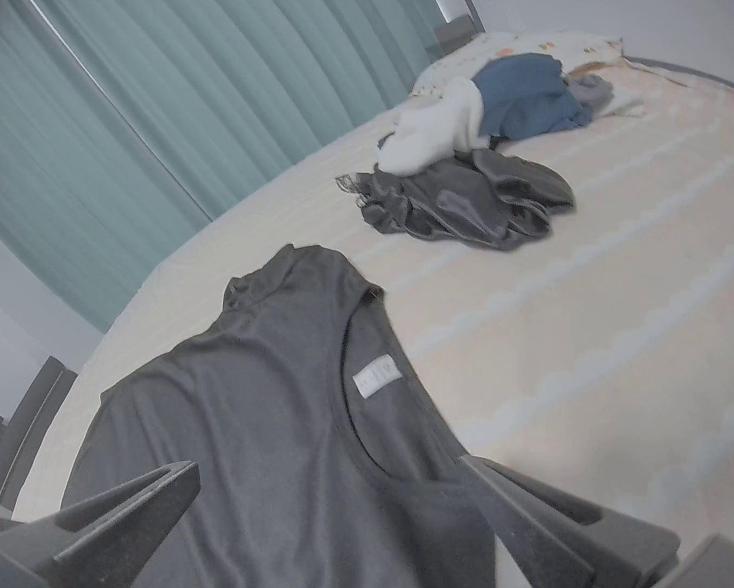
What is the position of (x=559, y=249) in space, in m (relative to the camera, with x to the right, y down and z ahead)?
(0.160, -0.039, 0.215)

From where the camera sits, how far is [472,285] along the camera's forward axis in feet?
0.755

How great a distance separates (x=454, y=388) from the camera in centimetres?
17.3

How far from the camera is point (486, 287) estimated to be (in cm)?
22.1

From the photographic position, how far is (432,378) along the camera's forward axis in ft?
0.605

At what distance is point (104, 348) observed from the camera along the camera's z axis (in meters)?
0.711

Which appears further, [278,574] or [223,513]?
[223,513]

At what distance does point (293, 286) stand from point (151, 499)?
11.41 inches

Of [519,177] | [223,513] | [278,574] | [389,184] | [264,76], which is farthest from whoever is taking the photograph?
[264,76]

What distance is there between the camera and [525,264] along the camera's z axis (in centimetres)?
22.0

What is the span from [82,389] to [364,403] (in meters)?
0.948

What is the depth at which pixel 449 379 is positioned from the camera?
179 millimetres

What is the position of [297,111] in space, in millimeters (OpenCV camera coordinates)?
(-321, -937, 1278)

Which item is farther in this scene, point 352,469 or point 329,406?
point 329,406

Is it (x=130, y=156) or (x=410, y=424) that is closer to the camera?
(x=410, y=424)

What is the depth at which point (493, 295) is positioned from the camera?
212mm

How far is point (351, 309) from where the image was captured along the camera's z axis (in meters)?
0.251

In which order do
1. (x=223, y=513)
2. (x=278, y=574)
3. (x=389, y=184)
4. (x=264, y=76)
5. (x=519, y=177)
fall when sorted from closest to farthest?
(x=278, y=574) < (x=223, y=513) < (x=519, y=177) < (x=389, y=184) < (x=264, y=76)

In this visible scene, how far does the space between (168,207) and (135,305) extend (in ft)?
2.605

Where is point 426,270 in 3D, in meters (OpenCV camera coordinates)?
(0.057, -0.022, 0.269)

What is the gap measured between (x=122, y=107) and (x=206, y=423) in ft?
5.895

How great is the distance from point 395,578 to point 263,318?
0.933ft

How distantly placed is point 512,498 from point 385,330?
0.167m
